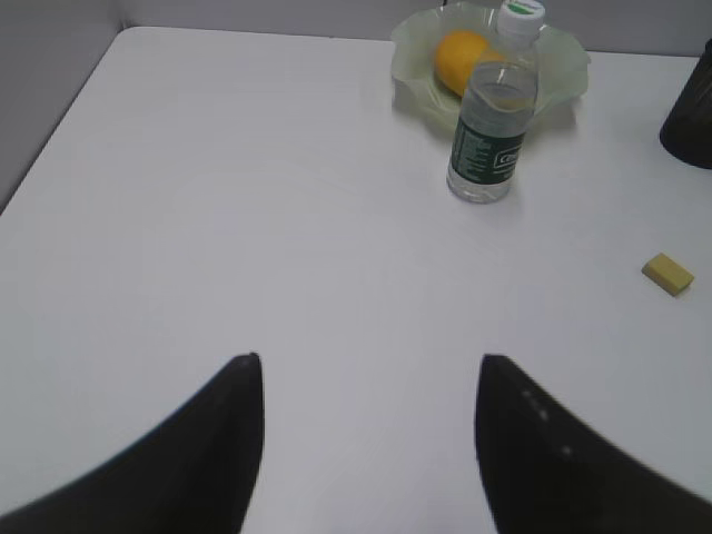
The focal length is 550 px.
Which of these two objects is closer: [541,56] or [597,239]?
[597,239]

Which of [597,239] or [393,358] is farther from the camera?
[597,239]

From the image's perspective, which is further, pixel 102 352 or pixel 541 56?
pixel 541 56

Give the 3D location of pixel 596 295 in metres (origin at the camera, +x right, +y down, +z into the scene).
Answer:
(0.192, 0.037, 0.438)

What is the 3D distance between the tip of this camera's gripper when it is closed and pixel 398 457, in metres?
0.248

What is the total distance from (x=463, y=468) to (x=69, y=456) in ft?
0.798

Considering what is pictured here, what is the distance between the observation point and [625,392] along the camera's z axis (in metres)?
0.383

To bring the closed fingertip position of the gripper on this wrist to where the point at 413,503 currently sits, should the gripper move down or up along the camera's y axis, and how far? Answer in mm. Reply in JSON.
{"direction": "down", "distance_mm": 120}

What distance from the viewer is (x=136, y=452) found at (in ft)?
0.262

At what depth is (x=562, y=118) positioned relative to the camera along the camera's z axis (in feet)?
1.962

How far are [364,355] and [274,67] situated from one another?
398 mm

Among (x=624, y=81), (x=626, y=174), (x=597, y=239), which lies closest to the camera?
(x=597, y=239)

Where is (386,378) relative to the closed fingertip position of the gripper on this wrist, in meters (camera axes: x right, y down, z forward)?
(0.019, 0.059, 0.262)

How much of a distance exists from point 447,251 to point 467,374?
0.378 feet

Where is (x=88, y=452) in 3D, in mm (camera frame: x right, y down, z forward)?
(-165, 126, 342)

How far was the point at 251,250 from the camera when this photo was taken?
457mm

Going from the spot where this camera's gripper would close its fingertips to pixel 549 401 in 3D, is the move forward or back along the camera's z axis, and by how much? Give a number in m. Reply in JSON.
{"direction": "back", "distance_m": 0.024}

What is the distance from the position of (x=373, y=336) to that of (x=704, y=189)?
36.6 cm

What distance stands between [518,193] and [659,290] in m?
0.145

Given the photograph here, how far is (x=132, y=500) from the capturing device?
0.067m

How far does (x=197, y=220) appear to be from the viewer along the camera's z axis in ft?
1.563

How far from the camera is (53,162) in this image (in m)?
0.519

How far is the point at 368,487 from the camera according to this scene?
33.3 centimetres

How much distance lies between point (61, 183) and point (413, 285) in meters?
0.331

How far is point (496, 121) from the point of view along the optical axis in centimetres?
44.0

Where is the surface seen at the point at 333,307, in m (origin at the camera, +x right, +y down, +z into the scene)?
(-0.018, 0.046, 0.421)

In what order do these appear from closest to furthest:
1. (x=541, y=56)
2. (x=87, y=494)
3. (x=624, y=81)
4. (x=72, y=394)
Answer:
(x=87, y=494), (x=72, y=394), (x=541, y=56), (x=624, y=81)
